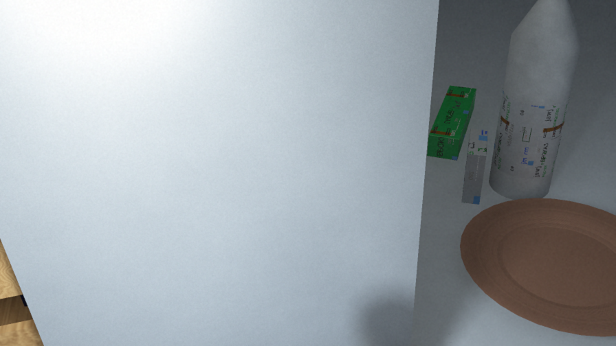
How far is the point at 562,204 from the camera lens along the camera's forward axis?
845mm

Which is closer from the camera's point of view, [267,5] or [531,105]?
[267,5]

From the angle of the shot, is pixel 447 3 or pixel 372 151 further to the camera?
pixel 447 3

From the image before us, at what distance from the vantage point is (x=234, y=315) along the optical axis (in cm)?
46.3

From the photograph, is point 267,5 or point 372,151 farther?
point 372,151

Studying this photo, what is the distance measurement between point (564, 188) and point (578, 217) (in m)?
0.086

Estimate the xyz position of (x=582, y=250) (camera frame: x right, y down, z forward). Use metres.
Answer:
(0.356, 0.100, 0.776)

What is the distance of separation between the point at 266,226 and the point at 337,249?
0.063 m

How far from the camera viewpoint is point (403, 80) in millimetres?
392

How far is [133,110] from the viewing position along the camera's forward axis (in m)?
0.354

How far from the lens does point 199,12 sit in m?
0.334

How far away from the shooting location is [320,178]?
16.38 inches

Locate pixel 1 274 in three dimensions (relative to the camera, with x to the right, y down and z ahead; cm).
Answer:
(-21.4, 7.1, 41.7)

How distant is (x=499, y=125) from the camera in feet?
2.808

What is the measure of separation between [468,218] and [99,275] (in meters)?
0.572

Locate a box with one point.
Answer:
[452, 123]

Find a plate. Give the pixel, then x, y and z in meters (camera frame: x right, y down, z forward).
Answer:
(546, 262), at (0.302, 0.114, 0.759)

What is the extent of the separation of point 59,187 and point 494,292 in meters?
0.520

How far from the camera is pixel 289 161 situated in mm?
402
